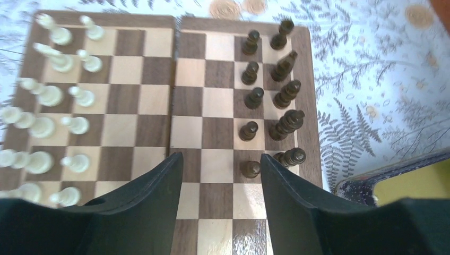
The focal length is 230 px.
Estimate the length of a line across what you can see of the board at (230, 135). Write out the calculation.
Real size ≈ 14.2 cm
Edge pixels: (171, 135), (318, 135)
Size in the image = 318 − 171 = 147 px
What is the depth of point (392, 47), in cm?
28.9
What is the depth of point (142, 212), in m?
0.074
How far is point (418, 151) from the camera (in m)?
0.256
